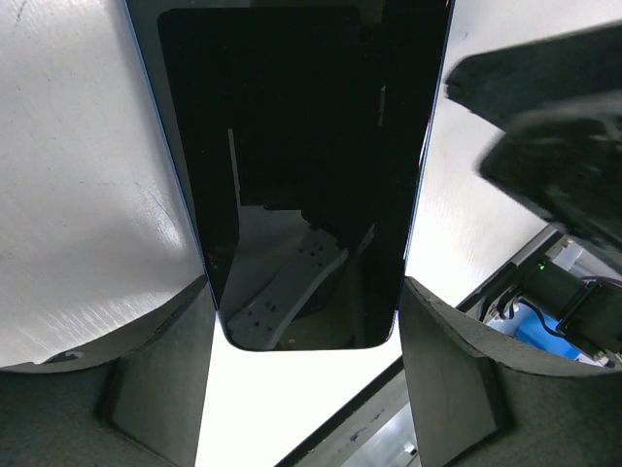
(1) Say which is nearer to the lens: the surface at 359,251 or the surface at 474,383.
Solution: The surface at 474,383
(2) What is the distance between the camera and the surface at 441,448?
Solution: 0.096 m
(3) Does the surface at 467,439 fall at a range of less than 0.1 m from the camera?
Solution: Yes
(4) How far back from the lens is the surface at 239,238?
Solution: 0.124 m
